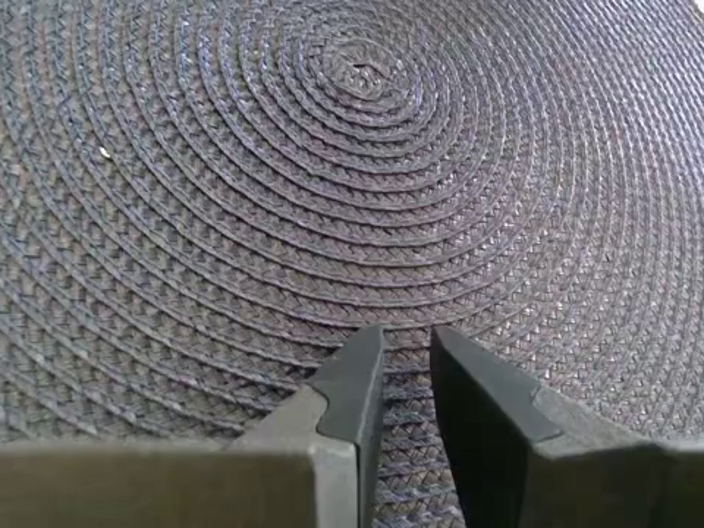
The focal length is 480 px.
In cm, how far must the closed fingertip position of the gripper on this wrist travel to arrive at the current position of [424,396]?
1.2

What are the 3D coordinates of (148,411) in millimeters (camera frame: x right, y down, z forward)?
(-39, 28, 92)

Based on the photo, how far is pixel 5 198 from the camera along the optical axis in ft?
0.32

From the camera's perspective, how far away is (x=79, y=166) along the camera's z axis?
0.348 feet

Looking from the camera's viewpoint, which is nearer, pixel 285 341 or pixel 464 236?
pixel 285 341

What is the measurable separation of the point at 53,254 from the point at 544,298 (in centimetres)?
12.1

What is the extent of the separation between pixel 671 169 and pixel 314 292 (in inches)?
5.72

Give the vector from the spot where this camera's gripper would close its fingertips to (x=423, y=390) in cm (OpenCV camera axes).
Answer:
(0.3, 1.0, 0.4)

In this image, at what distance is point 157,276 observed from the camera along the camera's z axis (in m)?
0.10

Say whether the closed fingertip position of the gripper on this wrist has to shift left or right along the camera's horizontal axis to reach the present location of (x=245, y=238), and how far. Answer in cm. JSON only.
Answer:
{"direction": "left", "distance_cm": 3.9}

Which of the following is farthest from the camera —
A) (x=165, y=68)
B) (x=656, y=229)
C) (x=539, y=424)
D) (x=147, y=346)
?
(x=656, y=229)

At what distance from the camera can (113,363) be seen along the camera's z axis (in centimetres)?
9.3

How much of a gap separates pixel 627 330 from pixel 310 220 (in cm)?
10.0

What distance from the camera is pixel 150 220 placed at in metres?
0.11

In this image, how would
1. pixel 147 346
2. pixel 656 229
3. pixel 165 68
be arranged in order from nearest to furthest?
pixel 147 346, pixel 165 68, pixel 656 229

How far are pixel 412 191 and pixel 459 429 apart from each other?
69mm

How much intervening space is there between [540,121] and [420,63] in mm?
45

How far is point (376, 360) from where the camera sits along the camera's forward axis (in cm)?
8.4

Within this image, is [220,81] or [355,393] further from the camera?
[220,81]

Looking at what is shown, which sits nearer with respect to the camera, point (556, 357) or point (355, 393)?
point (355, 393)

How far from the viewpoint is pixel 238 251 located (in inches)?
4.34

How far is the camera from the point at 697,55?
0.20 m

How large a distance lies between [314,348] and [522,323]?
0.06m

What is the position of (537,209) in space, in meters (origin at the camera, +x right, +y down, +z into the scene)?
(0.057, -0.017, 0.144)

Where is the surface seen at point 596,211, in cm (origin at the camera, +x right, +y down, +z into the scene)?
(8.0, -1.7, 15.1)

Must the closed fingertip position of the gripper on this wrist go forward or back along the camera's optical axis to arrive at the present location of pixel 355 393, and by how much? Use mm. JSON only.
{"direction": "back", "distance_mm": 38}

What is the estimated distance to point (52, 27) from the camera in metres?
0.11
